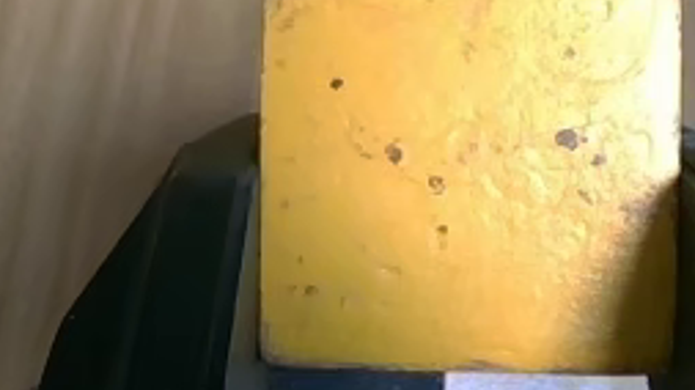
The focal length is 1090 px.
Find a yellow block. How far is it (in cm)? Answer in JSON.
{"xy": [471, 127], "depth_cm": 10.5}
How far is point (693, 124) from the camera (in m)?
0.258
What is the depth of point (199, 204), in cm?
9.9
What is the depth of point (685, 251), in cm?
10.2
